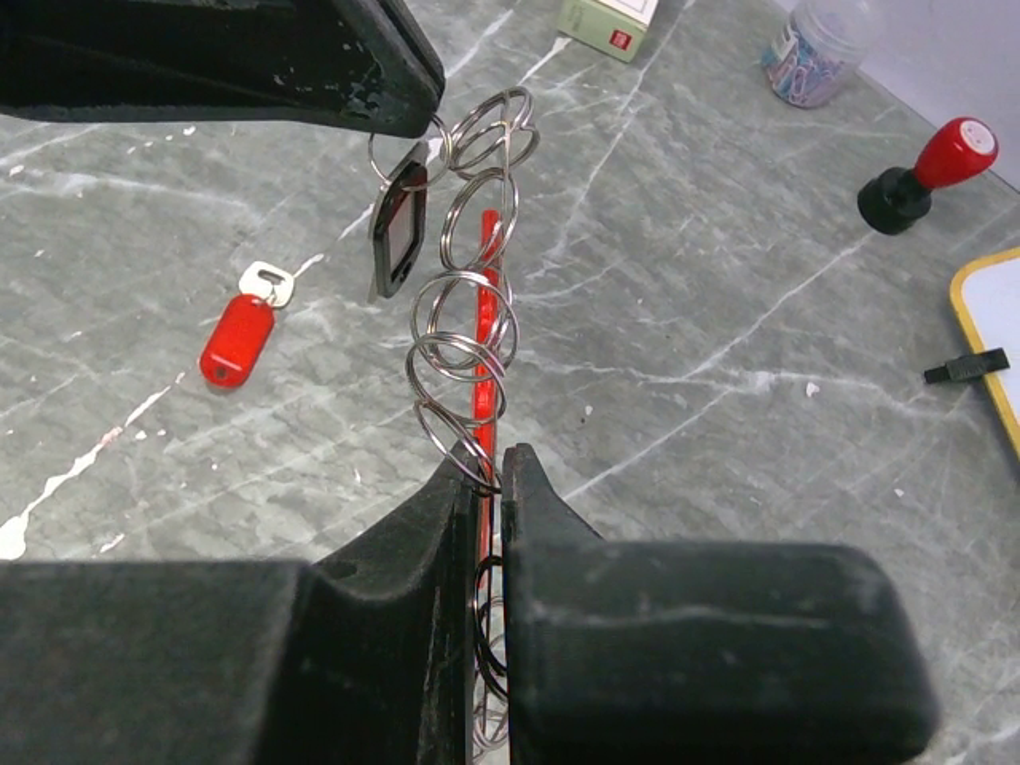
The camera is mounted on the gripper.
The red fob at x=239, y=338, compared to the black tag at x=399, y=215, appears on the left side in the image.
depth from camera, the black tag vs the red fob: closer
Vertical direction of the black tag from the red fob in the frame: up
